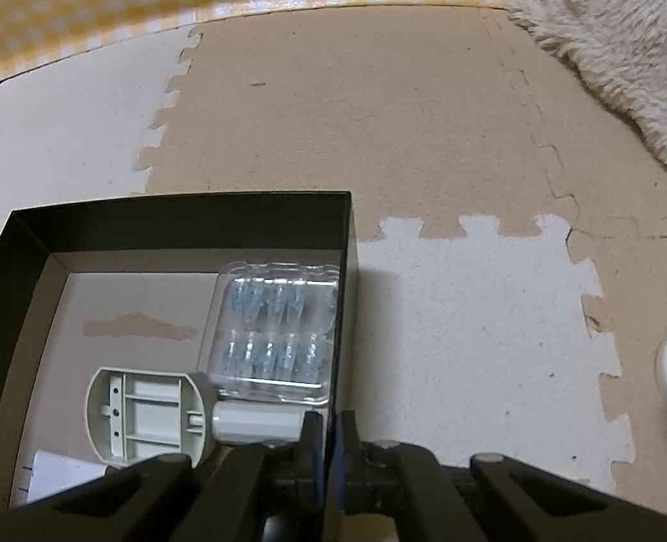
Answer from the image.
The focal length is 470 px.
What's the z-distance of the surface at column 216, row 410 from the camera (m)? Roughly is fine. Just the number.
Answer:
0.20
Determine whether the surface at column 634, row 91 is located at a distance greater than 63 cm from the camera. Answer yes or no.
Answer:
no
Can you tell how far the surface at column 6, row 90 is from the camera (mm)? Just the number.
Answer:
455
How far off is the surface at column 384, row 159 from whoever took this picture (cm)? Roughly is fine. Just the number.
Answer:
31
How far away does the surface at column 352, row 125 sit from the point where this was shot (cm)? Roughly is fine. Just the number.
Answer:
33
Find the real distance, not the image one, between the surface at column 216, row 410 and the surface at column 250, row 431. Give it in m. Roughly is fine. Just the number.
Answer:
0.02
